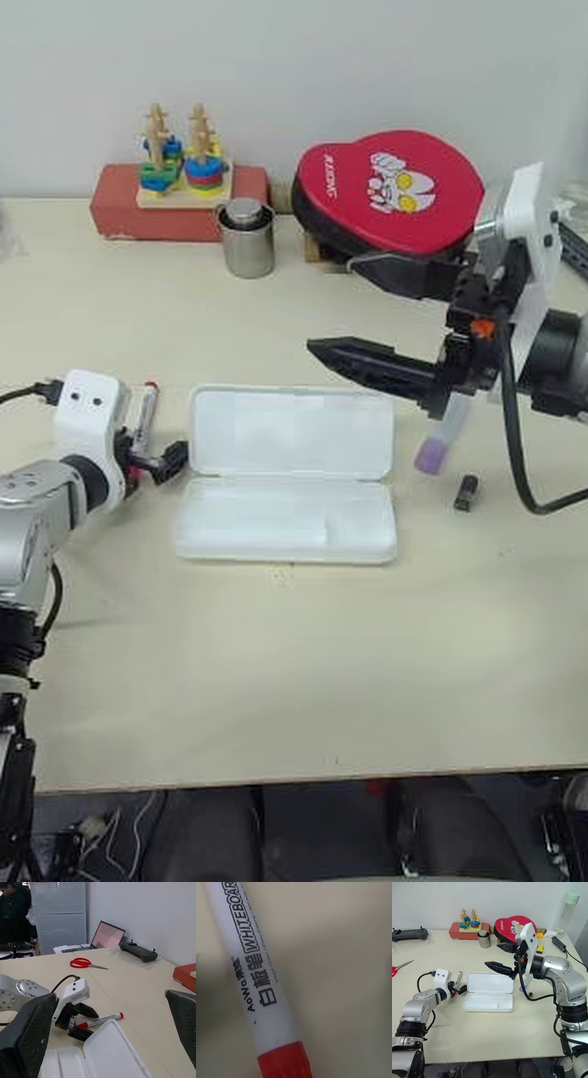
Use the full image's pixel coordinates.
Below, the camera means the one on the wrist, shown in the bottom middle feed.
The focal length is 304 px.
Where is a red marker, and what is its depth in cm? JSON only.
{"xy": [247, 981], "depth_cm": 9.2}
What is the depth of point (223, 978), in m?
0.102
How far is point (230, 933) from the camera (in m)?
0.100
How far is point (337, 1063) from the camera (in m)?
0.091
